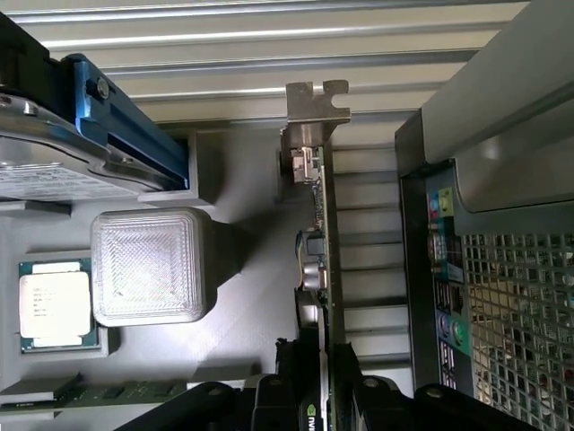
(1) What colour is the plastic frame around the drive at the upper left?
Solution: Blue
(2) please estimate depth for the blue caddy at (117, 117)
Solution: 12 centimetres.
(3) Which is the more faraway one, the processor at (54, 303) or the translucent white block at (148, 265)?
Solution: The processor.
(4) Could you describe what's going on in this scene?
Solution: A black gripper reaches in from the bottom and holds a thin circuit board with a metal bracket at its far end. On the left, a grey surface holds a processor, a small translucent box, a drive in a plastic frame and a green circuit board. On the right is a dark case with a mesh panel, and ridged metal runs across the top.
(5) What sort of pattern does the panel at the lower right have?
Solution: An open grid mesh
(6) distance camera the spot at (99, 392)
Solution: 21 centimetres.
(7) What depth would a depth sensor at the camera report for the spot at (321, 233)?
Solution: 15 centimetres.
